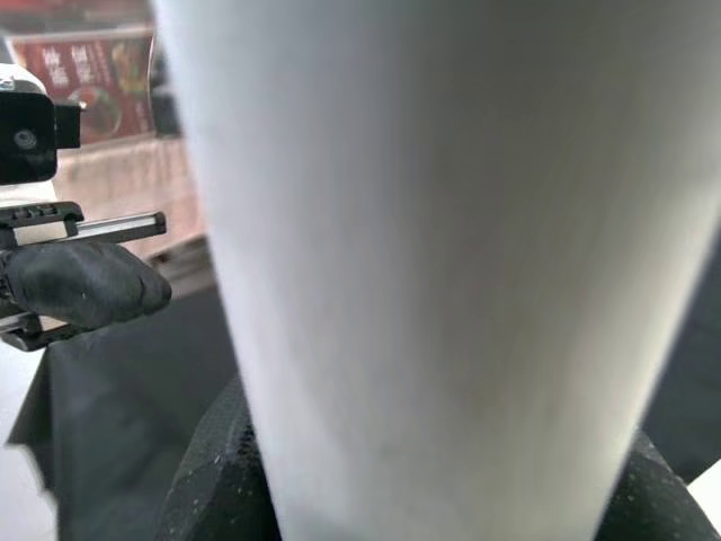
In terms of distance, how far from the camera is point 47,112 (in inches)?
7.71

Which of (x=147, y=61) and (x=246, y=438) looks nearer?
(x=246, y=438)

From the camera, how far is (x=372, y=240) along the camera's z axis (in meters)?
0.049

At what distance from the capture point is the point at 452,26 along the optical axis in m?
0.041

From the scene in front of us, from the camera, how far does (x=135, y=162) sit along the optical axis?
65.1 centimetres

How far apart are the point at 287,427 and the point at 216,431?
14 mm

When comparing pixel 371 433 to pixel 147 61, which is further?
pixel 147 61

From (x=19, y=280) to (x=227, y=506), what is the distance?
150 mm

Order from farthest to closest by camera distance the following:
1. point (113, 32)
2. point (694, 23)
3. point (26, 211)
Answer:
point (113, 32), point (26, 211), point (694, 23)

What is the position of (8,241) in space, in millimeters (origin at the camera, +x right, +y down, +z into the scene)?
(-135, -9, 174)

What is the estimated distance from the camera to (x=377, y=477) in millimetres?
62

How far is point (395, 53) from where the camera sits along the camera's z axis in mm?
42

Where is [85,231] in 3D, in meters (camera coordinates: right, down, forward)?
(-0.131, -0.017, 0.217)

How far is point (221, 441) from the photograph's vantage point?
0.223 feet

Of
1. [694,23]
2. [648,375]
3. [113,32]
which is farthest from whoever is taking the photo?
[113,32]

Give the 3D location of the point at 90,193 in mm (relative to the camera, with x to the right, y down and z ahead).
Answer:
(-373, -101, 628)

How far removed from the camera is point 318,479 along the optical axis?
6.4 centimetres

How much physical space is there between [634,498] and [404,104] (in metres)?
0.064

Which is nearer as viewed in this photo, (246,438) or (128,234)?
(246,438)

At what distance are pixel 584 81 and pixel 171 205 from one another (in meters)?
0.729

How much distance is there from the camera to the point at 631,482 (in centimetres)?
6.7
